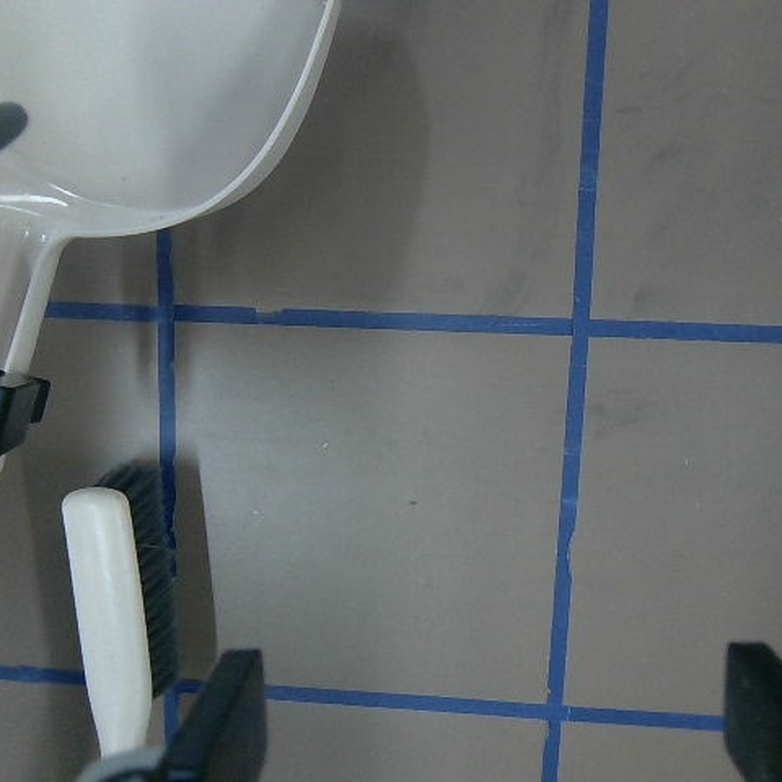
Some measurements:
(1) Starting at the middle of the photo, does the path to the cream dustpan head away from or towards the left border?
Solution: Towards.
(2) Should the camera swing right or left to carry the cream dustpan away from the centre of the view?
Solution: Right.
